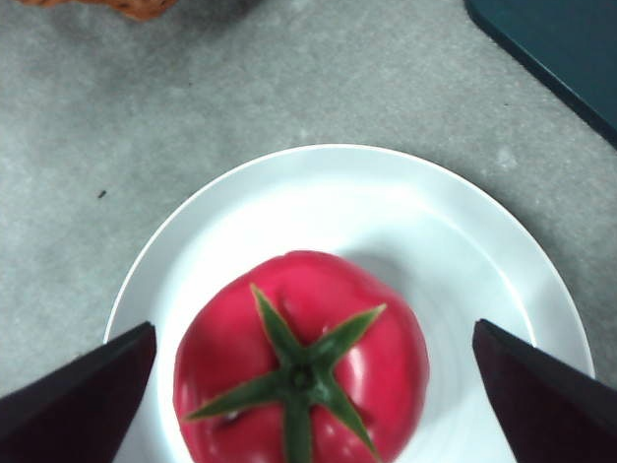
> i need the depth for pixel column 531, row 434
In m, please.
In this image, the depth of pixel column 531, row 434 is roughly 0.095 metres.
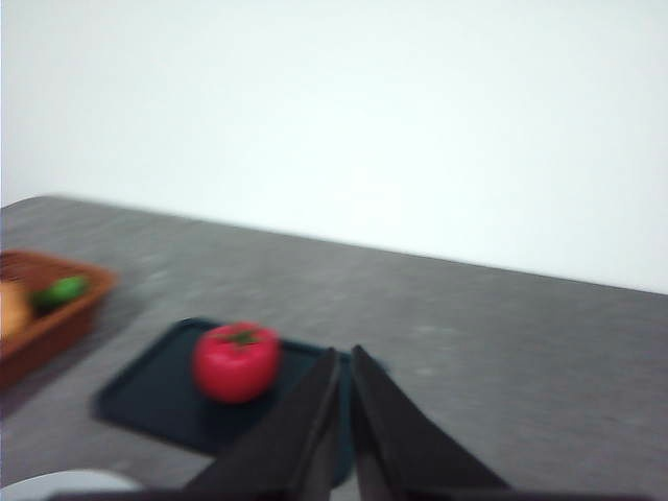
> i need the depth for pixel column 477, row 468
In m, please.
In this image, the depth of pixel column 477, row 468 is roughly 0.071 metres.
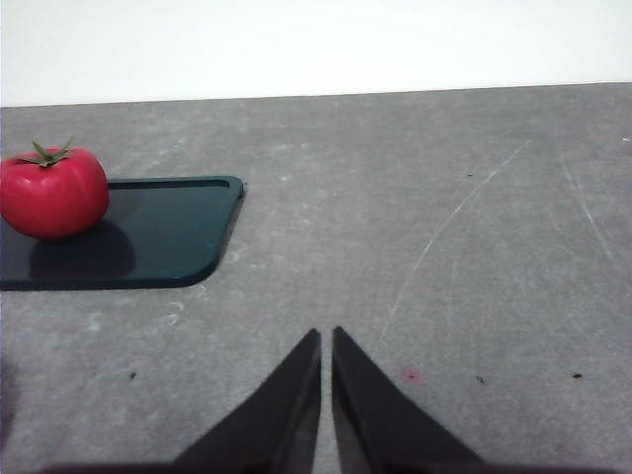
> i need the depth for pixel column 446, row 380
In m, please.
In this image, the depth of pixel column 446, row 380 is roughly 0.244 metres.
